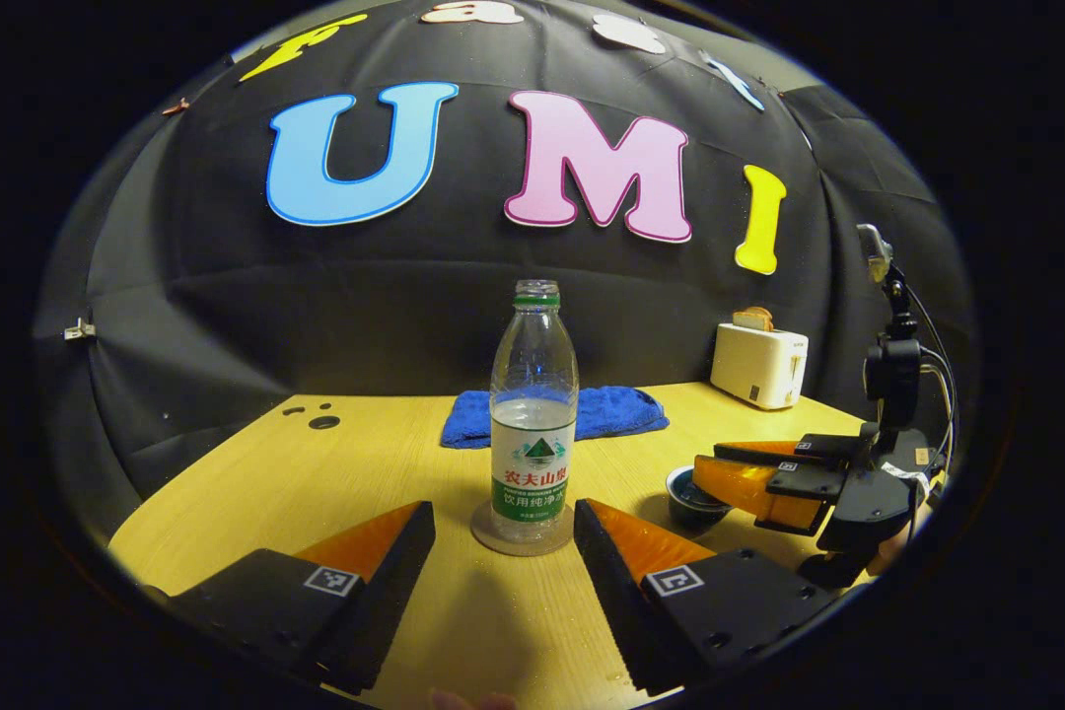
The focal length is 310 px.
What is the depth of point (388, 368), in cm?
52.3
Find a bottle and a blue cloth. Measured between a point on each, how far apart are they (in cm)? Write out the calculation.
Bottle: pixel (532, 371), depth ≈ 19.2 cm
Blue cloth: pixel (620, 412), depth ≈ 44.8 cm
Offset across the image ≈ 18.7 cm
Depth offset = 44.8 − 19.2 = 25.6 cm
Total distance = √(offset across the image² + depth offset²) = √(18.7² + 25.6²) = 31.7 cm
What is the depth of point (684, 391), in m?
0.558
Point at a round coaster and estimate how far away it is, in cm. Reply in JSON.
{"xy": [480, 521], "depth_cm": 25.0}
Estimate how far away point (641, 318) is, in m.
0.519
